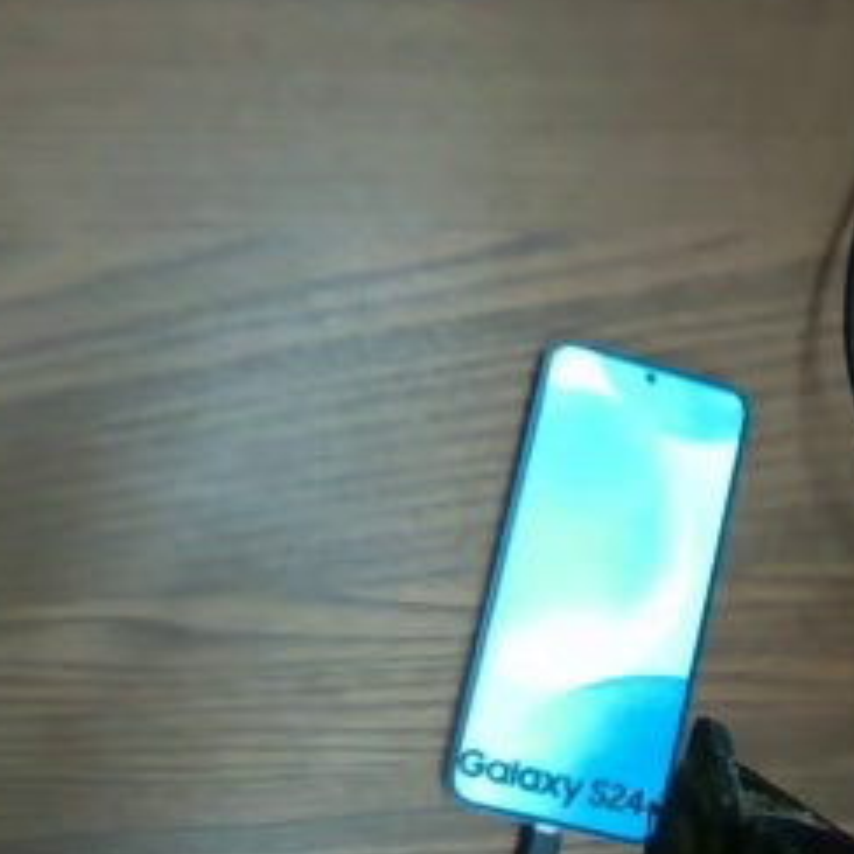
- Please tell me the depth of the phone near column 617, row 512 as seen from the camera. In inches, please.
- approximately 15.2 in
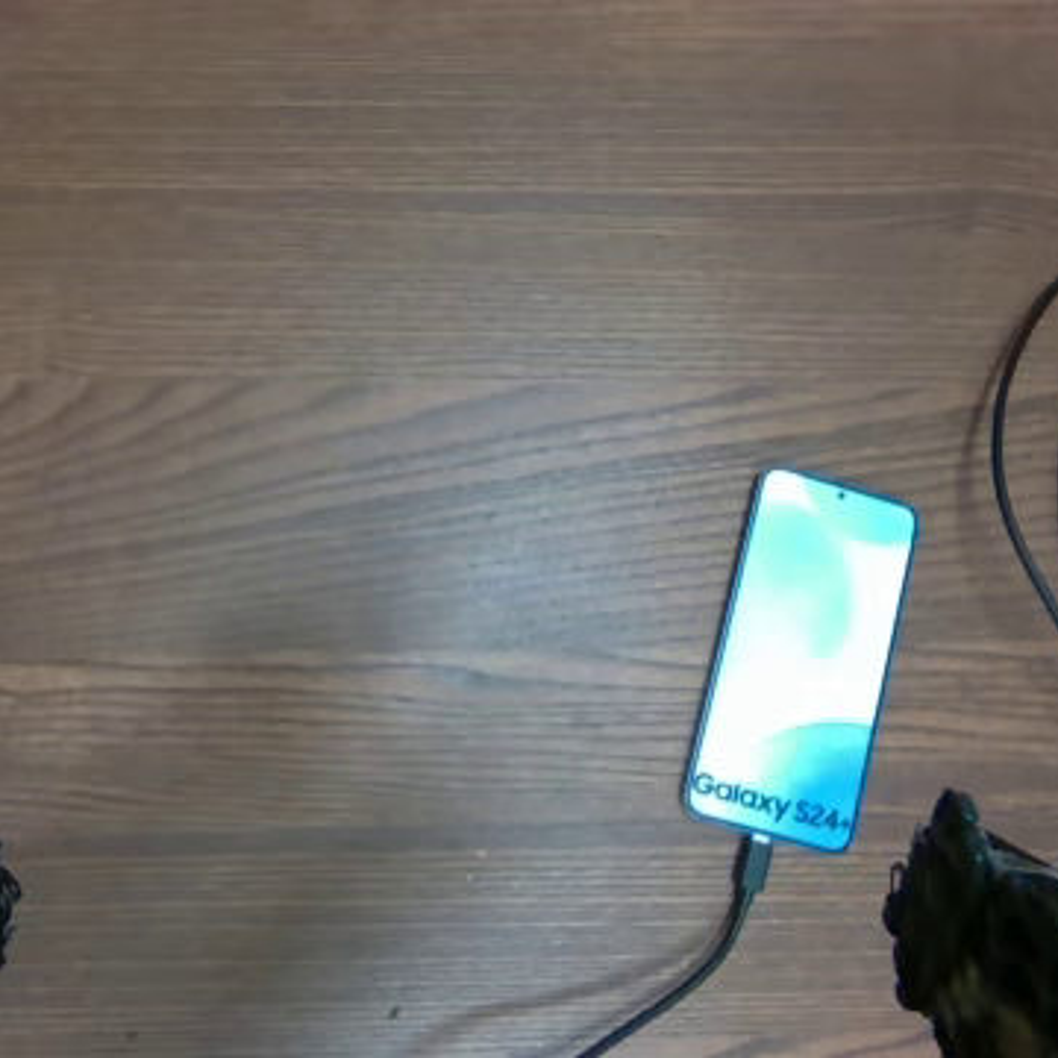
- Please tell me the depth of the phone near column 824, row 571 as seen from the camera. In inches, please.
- approximately 16.7 in
